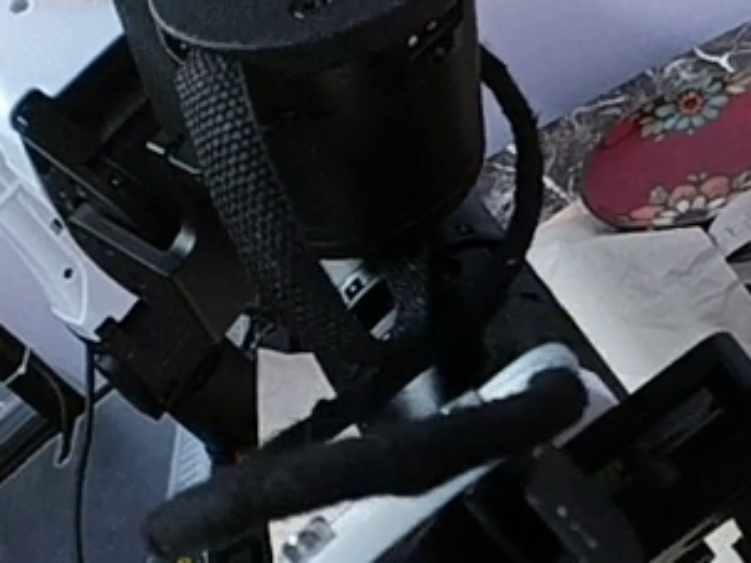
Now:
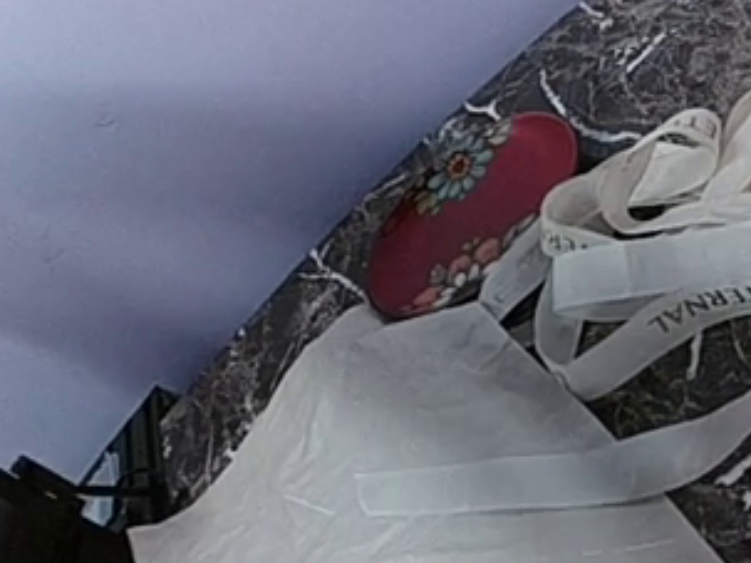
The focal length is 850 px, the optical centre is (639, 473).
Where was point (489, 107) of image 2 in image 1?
[722, 59]
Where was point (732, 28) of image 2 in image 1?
out of view
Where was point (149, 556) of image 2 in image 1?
[276, 386]
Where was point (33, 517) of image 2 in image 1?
[185, 319]
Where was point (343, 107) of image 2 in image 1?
[575, 18]
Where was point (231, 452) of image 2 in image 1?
hidden
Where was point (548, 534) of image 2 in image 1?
hidden
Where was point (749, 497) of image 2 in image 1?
out of view
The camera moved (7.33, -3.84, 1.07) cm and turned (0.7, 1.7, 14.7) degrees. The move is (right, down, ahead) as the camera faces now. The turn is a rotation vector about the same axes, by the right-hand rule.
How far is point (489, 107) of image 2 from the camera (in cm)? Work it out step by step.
Match in image 1: (722, 59)
Lens distortion: too large to triangulate
Depth by eye ≈ 56.6 cm
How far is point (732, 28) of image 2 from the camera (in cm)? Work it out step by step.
Match in image 1: out of view, so can't triangulate
Depth by eye ≈ 46.9 cm
